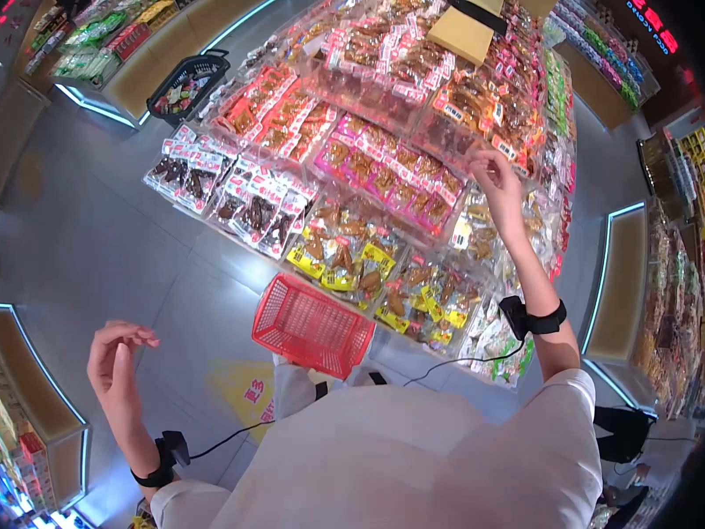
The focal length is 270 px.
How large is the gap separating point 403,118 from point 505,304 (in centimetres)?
42.1

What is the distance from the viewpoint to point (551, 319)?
0.932 feet

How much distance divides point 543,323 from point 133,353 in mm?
502

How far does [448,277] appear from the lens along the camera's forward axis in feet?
2.342

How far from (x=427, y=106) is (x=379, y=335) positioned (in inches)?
45.53

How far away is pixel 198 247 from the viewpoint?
1.316 metres

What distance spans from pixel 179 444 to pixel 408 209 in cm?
62.5

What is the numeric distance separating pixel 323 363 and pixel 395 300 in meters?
0.648

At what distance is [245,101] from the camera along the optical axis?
23.27 inches

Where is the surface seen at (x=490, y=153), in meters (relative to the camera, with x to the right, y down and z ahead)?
(0.192, -0.151, 0.315)

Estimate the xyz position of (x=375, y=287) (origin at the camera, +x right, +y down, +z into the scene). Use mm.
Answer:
(61, 61, 714)

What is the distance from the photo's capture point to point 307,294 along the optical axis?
1.400 metres

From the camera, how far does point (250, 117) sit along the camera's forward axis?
0.574 meters

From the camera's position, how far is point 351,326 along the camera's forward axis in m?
1.382

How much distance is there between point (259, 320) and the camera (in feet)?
3.627

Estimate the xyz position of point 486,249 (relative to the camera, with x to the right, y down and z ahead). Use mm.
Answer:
(322, -35, 596)

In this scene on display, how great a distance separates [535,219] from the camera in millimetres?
624
